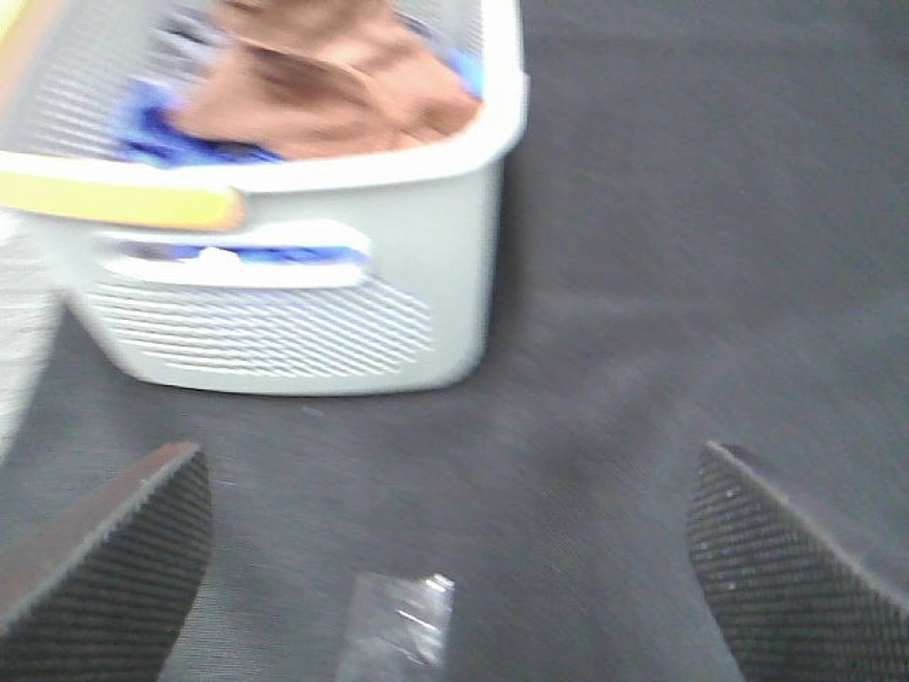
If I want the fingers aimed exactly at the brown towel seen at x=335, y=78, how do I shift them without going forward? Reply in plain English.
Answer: To aim the arm at the brown towel, jog it 7.2 cm to the left and 5.0 cm up.
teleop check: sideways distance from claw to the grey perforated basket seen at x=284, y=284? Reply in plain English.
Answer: The TCP must translate sideways to align with the grey perforated basket, by 7.6 cm to the left.
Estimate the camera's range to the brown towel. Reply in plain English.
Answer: In camera coordinates, the brown towel has a depth of 47.1 cm.
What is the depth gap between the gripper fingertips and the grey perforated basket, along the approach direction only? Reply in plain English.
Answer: Projected onto the approach axis, the distance from the fingertips to the grey perforated basket comes to 21.4 cm.
